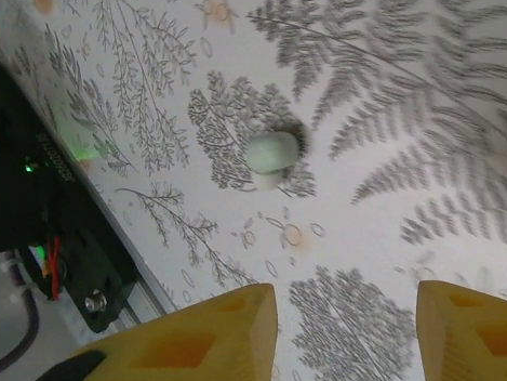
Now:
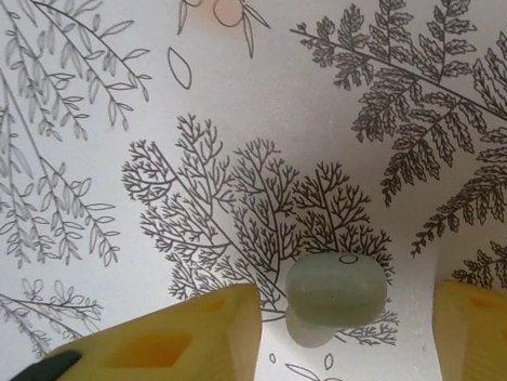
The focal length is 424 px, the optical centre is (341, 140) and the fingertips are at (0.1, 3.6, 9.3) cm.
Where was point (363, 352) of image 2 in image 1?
[300, 202]
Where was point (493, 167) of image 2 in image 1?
[340, 69]
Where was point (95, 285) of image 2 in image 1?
[180, 180]
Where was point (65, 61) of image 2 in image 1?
[164, 54]
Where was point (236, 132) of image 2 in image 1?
[230, 76]
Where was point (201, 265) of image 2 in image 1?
[223, 158]
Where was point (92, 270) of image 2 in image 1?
[178, 171]
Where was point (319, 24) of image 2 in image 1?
[257, 10]
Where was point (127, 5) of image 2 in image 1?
[185, 20]
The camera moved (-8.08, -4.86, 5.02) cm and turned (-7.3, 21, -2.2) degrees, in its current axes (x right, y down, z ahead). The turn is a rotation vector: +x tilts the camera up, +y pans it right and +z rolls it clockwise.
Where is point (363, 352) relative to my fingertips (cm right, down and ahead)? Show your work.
Match in image 1: (300, 202)
Lens distortion: small
Corrected for the turn = (300, 202) rotated by (7.3, -21, 2.2) degrees = (129, 146)
Parallax in x = 129 - 363 = -234 px
Pixels from centre = 129 - 341 = -212 px
Depth = (focal length * move right - pixels from centre * move ahead) / parallax = (424 * (-8.08) - (-212) * 5.02) / (-234) = (-3425.92 - (-1064.24)) / (-234) = -2361.68 / (-234) = 10.1 cm
Right of the camera = (x - centre x) * depth / focal length = (363 - 341) * 10.1 / 424 = 0.5 cm
Down from the camera = (y - centre y) * depth / focal length = (352 - 140) * 10.1 / 424 = 5.0 cm
From the fingertips = (right, down, depth) - fingertips = (0.5, 5.0, 10.1) - (0.1, 3.6, 9.3) = (0.4, 1.4, 0.8) cm
Would the fingertips close on that exact spot? maybe
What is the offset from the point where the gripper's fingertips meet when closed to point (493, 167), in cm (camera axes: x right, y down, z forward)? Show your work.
Match in image 1: (340, 69)
Lens distortion: small
Corrected for the turn = (340, 69) rotated by (7.3, -21, 2.2) degrees = (178, 1)
Parallax in x = 178 - 493 = -315 px
Pixels from centre = 178 - 341 = -163 px
Depth = (focal length * move right - pixels from centre * move ahead) / parallax = (424 * (-8.08) - (-163) * 5.02) / (-315) = (-3425.92 - (-818.26)) / (-315) = -2607.66 / (-315) = 8.3 cm
Right of the camera = (x - centre x) * depth / focal length = (493 - 341) * 8.3 / 424 = 3.0 cm
Down from the camera = (y - centre y) * depth / focal length = (167 - 140) * 8.3 / 424 = 0.5 cm
From the fingertips = (right, down, depth) - fingertips = (3.0, 0.5, 8.3) - (0.1, 3.6, 9.3) = (2.9, -3.1, -1.0) cm
Would the fingertips close on that exact spot? no
